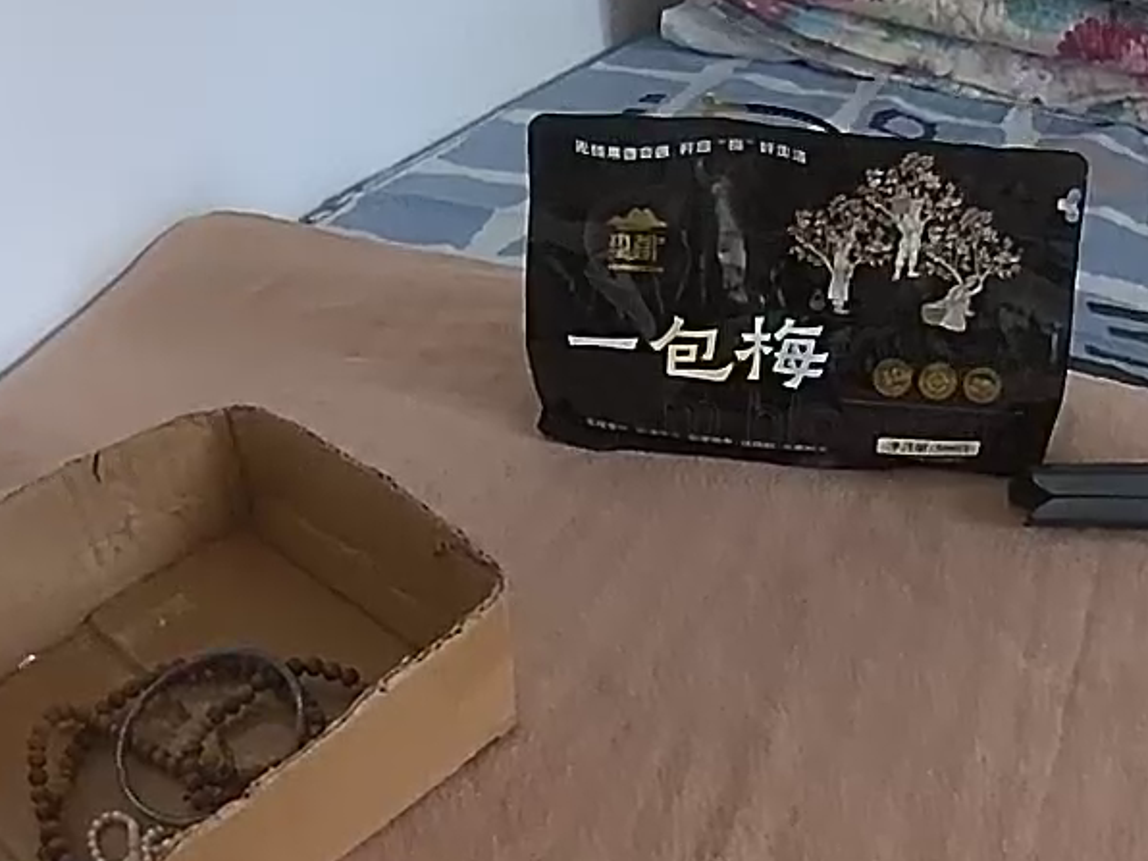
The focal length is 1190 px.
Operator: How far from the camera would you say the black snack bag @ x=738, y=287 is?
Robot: 49.3 cm
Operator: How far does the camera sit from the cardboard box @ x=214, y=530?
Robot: 45.6 cm
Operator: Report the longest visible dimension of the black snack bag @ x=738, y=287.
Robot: 23.4 cm
